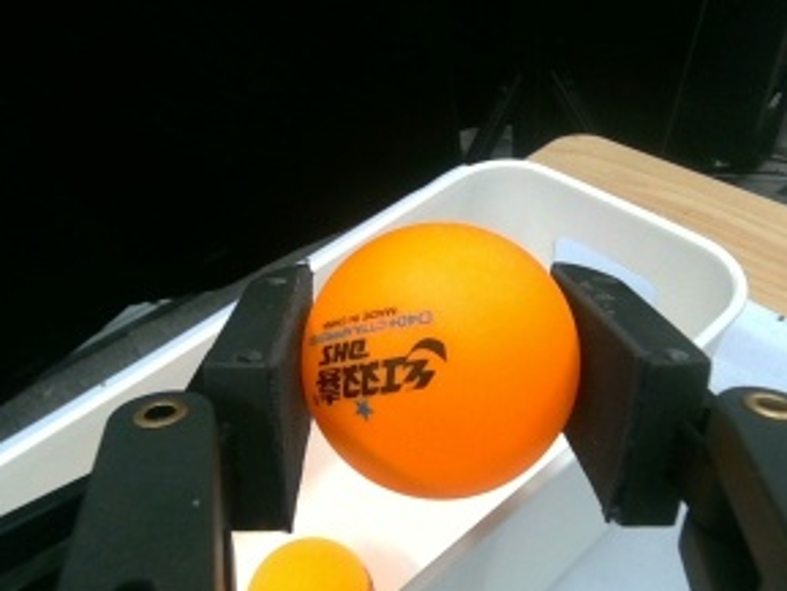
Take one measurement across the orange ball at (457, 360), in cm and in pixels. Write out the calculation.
Physical size ≈ 4.0 cm
Edges: (303, 360), (578, 360)
Size in the image = 578 - 303 = 275 px
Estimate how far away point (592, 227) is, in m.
0.191
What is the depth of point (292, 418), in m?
0.082
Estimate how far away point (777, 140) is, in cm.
129.3
